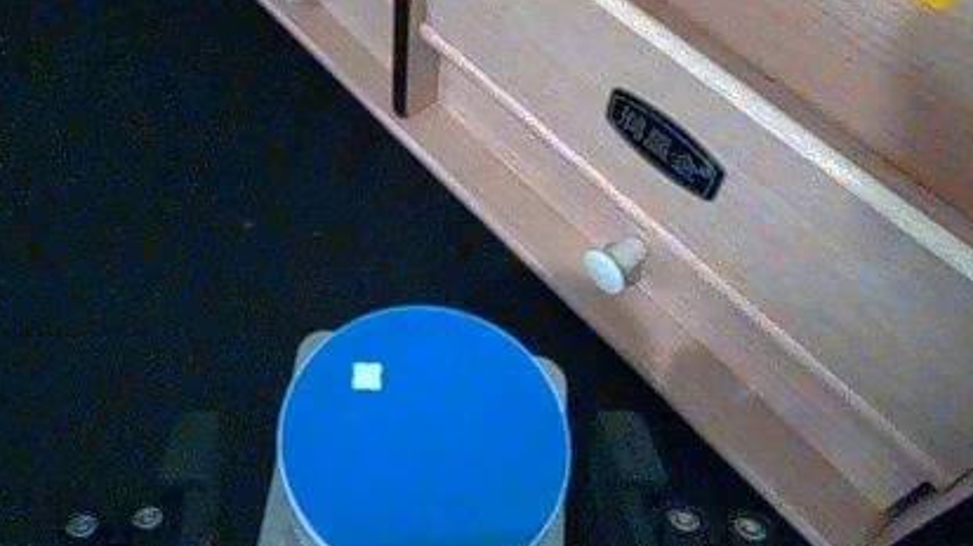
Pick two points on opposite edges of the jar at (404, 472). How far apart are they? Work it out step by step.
Physical size ≈ 5.3 cm
Endpoints: (273, 470), (570, 475)
Apparent size = sqrt((570 - 273)^2 + (475 - 470)^2) = 297 px
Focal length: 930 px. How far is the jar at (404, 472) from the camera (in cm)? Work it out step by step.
Depth = focal length * physical size / apparent size = 930 * 5.3 / 297 = 16.6 cm
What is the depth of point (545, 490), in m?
0.16
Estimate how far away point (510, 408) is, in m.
0.17
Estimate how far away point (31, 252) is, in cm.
26.1
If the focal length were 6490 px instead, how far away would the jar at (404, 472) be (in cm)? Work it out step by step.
Depth = focal length * physical size / apparent size = 6490 * 5.3 / 297 = 115.8 cm
